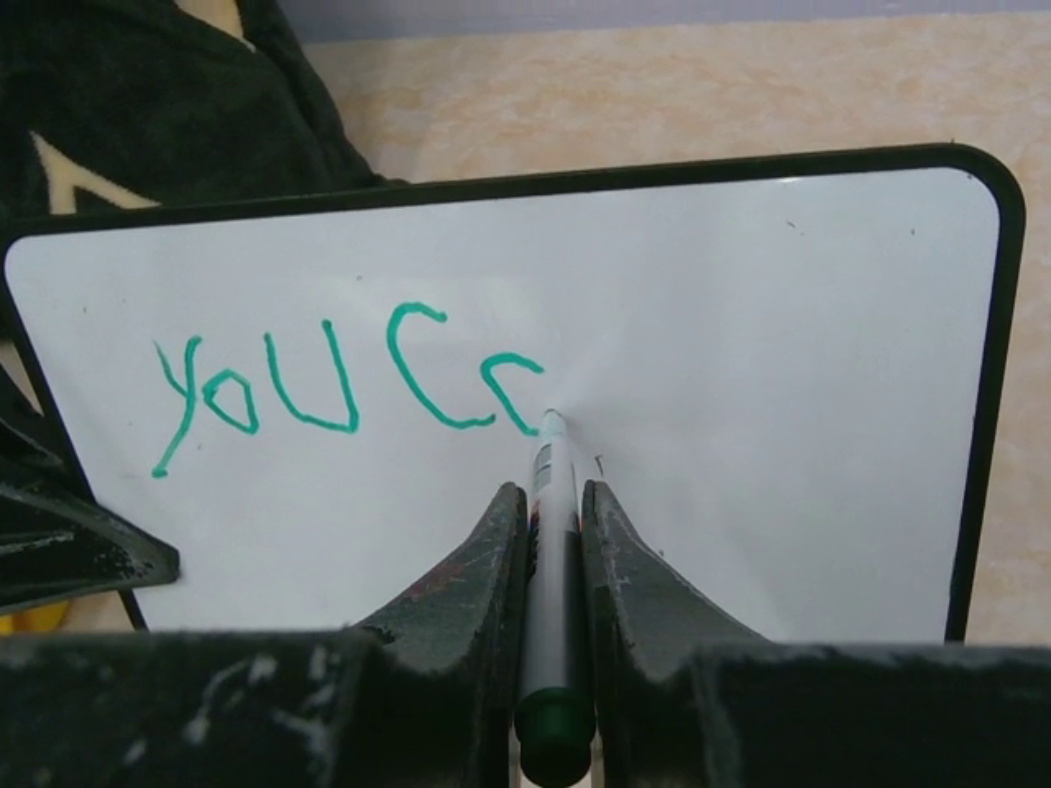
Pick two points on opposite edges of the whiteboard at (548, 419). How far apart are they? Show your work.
Actual span ≈ 29.6 cm
Opposite edges: (73, 451), (999, 389)
Span in pixels = √((999 − 73)² + (451 − 389)²) = 928 px
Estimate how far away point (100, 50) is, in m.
0.35
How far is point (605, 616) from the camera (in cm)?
8.4
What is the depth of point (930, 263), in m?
0.18
